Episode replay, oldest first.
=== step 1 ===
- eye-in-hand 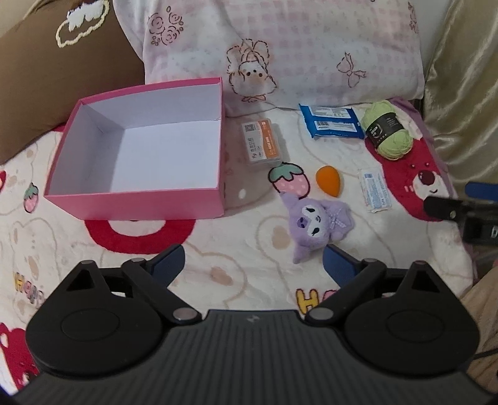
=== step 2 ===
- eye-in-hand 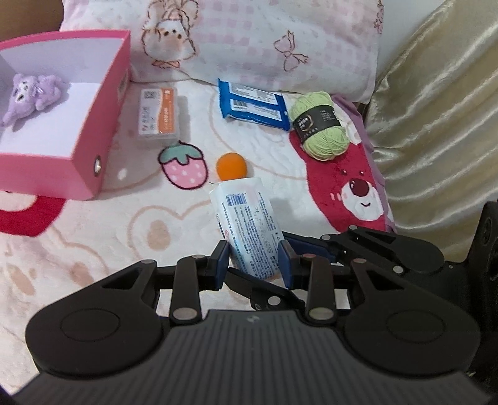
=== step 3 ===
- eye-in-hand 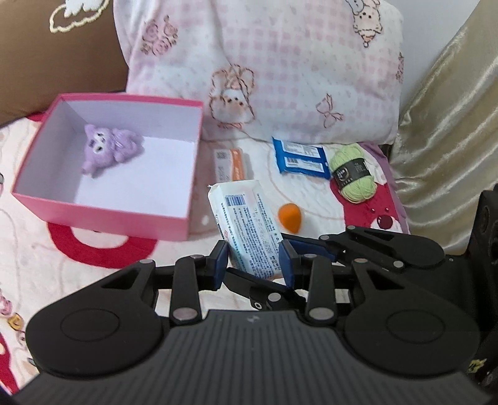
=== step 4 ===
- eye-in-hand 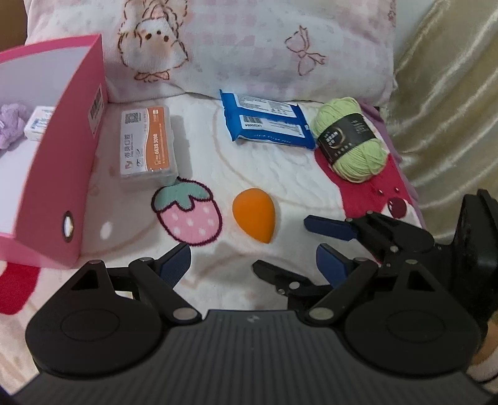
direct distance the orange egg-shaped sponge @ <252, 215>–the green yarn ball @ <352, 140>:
16.0 cm
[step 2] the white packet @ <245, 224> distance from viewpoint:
16.5 cm
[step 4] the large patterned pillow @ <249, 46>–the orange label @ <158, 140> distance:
17.1 cm
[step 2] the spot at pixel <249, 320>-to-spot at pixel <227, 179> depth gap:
23.4 cm
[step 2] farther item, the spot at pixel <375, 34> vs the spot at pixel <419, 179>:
the spot at pixel <419, 179>
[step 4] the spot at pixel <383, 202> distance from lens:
30.4 cm
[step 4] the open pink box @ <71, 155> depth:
14.6 cm
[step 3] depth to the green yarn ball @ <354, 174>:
42.5 cm
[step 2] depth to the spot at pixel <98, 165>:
22.4 cm
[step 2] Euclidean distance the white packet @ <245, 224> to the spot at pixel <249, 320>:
10.9 cm
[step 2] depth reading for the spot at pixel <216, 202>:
17.2 cm
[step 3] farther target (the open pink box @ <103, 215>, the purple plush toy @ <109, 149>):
the purple plush toy
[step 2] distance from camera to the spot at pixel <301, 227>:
32.2 cm
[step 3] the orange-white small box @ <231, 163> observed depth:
40.4 cm
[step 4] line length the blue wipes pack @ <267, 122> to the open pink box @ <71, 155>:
22.0 cm
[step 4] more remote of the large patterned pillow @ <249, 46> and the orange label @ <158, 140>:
the large patterned pillow
